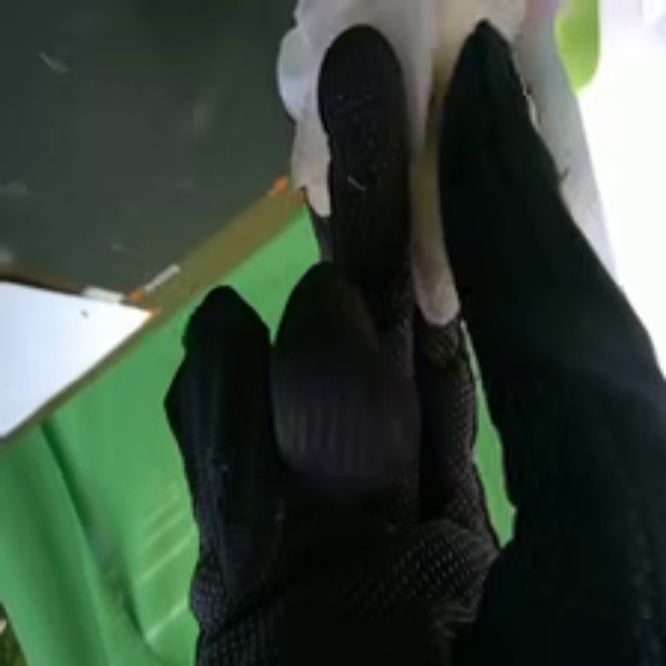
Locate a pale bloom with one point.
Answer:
(423,46)

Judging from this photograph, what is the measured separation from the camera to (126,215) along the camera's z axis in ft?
0.530

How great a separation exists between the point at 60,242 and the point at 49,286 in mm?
32

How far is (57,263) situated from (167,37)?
10.0cm

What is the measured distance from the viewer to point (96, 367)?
334mm

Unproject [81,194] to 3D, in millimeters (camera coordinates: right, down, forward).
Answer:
(-100, -30, 131)

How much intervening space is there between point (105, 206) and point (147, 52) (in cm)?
6.4

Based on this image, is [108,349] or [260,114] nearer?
[260,114]

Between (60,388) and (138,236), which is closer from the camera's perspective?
(138,236)

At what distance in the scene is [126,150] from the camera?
0.129 meters

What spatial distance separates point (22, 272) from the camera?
0.144m

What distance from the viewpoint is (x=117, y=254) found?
0.606ft

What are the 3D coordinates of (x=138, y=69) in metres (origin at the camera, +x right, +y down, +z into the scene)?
(-0.063, -0.047, 0.106)

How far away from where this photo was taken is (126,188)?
0.147 m

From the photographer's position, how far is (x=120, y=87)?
106 millimetres

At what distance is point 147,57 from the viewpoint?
0.342 ft

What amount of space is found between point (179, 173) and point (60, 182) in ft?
0.172
